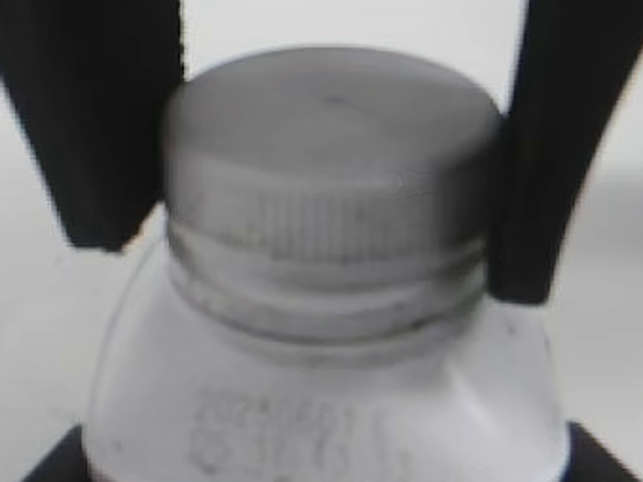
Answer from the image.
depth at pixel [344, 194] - 8.9 cm.
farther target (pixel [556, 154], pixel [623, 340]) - Pixel [623, 340].
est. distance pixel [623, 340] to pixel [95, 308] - 15.3 cm.
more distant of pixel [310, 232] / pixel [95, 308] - Pixel [95, 308].
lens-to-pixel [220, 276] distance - 9.7 cm.
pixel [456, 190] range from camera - 9.3 cm.
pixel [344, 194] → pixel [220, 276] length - 1.7 cm.
